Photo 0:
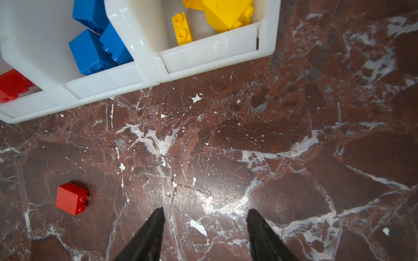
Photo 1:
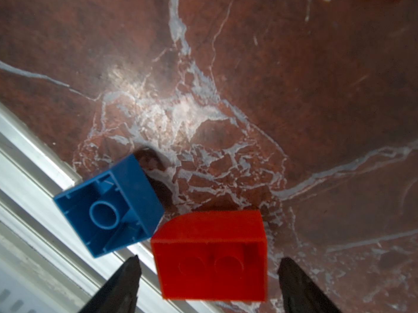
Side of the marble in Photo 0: right.
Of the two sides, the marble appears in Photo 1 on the right.
